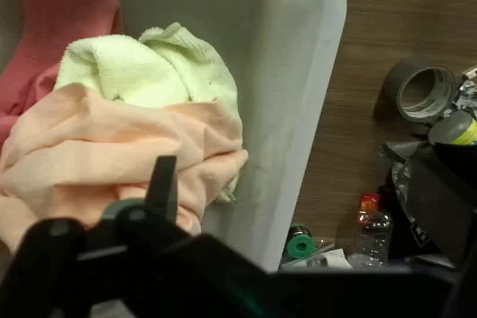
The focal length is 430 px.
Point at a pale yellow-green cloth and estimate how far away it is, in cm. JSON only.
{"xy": [164, 68], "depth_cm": 29.5}
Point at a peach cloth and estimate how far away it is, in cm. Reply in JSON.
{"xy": [93, 151], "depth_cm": 25.4}
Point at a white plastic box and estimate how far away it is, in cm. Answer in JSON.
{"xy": [335, 3], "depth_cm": 26.1}
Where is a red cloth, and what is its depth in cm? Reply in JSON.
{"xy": [61, 3], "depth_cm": 31.9}
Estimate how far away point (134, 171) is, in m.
0.258
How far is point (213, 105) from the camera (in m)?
0.288
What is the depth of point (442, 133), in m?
0.667
